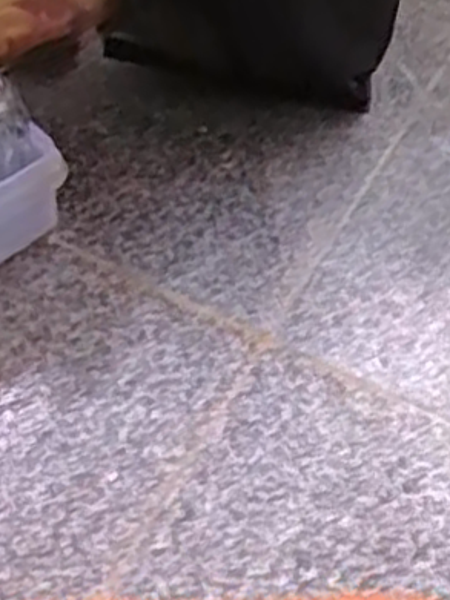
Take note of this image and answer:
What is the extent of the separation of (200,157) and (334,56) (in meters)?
0.102

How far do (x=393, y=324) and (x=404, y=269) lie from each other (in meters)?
0.040

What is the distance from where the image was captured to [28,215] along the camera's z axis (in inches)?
22.30

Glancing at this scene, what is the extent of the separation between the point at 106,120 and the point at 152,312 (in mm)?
149

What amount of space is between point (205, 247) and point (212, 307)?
0.140ft

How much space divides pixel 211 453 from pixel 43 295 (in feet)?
0.443

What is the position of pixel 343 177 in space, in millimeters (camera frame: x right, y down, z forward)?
(71, -74, 630)

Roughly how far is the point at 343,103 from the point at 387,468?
242 millimetres

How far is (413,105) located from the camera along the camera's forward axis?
2.174 feet

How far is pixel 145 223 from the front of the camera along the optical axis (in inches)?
24.25

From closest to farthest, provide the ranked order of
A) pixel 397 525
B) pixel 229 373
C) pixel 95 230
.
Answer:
pixel 397 525
pixel 229 373
pixel 95 230

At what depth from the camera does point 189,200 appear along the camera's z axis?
624mm

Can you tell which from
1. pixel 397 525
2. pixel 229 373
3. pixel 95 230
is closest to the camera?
pixel 397 525

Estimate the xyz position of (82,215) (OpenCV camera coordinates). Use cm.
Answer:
(-8.4, -5.0, 62.0)

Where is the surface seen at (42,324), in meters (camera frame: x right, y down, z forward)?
(-0.099, 0.013, 0.579)

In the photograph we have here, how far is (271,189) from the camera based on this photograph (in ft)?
2.057

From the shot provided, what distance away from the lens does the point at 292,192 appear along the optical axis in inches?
24.56

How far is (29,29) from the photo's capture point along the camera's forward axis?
67.2cm

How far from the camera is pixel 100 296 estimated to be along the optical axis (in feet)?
1.920

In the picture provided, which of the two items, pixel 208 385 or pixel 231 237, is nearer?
pixel 208 385

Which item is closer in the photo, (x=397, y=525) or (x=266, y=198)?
(x=397, y=525)

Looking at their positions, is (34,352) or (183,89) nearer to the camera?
(34,352)

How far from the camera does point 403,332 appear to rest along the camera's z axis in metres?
0.566
